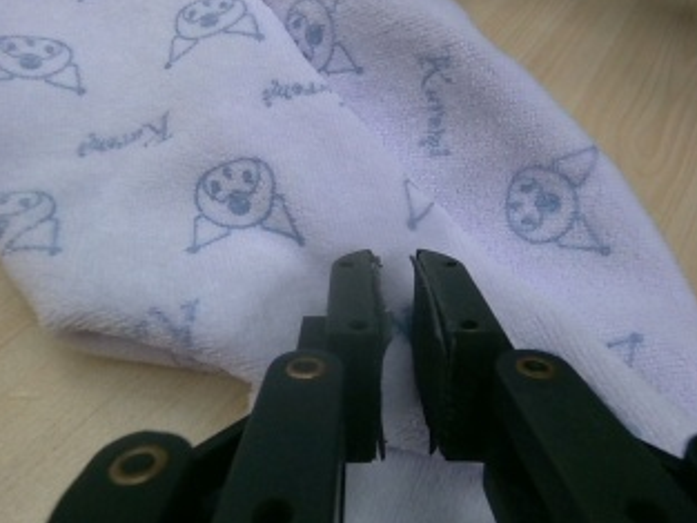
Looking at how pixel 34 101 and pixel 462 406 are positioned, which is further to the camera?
pixel 34 101

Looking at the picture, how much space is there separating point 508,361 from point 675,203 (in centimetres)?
17.6

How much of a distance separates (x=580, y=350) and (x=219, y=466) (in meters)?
0.082

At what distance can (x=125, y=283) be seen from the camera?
9.7cm

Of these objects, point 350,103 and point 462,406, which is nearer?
point 462,406

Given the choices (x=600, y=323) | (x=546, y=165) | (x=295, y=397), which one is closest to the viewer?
(x=295, y=397)

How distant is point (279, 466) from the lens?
0.167 ft

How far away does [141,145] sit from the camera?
0.410ft

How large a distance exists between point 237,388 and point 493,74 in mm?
130

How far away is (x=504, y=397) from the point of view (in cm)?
6.6

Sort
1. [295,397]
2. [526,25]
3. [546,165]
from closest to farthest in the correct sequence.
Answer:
[295,397]
[546,165]
[526,25]

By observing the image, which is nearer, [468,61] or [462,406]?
[462,406]

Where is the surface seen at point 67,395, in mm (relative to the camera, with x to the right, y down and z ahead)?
(-62, 30, 107)

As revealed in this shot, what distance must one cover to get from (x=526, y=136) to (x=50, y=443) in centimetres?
15.4

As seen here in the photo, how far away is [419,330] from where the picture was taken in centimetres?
9.3

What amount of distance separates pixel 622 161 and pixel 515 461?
0.599 ft

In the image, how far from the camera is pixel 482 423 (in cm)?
7.6

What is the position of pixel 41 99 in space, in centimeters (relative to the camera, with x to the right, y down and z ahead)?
(-8.0, -4.2, 12.4)

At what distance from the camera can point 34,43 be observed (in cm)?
13.5

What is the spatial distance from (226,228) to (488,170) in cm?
9.1

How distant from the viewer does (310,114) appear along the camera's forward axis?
145 mm

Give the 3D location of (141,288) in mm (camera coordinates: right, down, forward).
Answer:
(-42, 5, 97)

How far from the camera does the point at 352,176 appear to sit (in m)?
0.133
